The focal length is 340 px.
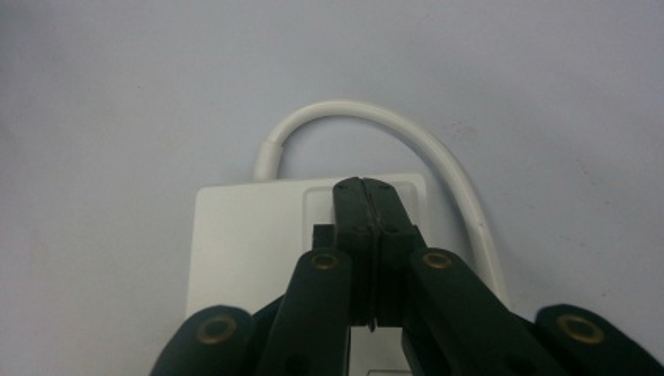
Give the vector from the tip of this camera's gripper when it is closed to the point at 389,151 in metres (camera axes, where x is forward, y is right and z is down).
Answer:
(0.028, 0.015, -0.022)

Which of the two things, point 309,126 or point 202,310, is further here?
point 309,126

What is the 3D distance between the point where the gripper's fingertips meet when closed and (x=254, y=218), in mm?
37

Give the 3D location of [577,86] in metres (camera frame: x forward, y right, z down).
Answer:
(0.132, 0.096, -0.039)

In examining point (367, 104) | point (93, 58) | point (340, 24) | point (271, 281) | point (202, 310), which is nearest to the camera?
point (202, 310)

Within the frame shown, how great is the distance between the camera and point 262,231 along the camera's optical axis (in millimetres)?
118

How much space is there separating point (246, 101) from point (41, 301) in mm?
134

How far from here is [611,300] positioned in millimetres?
113

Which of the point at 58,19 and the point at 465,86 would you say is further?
the point at 58,19

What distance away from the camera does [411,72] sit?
0.15 m

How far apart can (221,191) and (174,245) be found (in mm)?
45

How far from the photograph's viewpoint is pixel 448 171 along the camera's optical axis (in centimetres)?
12.7

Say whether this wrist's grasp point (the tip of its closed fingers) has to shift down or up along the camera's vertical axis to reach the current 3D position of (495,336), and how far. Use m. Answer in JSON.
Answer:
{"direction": "down", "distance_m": 0.016}

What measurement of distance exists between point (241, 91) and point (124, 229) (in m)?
0.09

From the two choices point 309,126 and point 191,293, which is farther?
point 309,126

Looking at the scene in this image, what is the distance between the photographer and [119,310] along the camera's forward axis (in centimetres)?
14.8

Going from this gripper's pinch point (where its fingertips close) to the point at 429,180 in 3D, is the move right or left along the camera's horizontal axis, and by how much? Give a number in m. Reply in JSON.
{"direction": "right", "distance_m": 0.030}

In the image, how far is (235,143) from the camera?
0.515ft

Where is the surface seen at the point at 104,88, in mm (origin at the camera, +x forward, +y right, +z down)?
(182, -122, -53)

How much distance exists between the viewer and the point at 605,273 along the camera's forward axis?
4.53 inches

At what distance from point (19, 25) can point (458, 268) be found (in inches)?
11.15

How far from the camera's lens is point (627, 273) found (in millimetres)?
114

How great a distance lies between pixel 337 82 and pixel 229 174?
6.4cm

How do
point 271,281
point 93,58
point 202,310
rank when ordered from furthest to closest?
point 93,58
point 271,281
point 202,310

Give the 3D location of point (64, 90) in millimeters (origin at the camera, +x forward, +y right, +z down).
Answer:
(188, -148, -54)

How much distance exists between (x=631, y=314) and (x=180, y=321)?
0.17 meters

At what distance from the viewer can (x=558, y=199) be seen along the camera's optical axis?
0.405 ft
